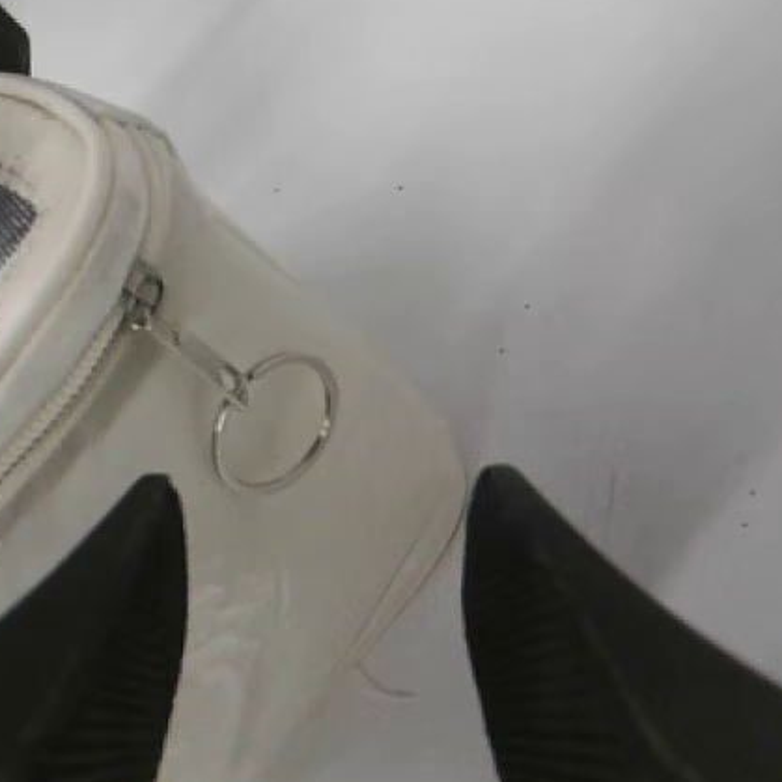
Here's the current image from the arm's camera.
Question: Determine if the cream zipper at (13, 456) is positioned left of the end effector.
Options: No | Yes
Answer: Yes

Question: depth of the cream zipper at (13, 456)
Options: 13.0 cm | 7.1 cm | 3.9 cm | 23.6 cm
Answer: 13.0 cm

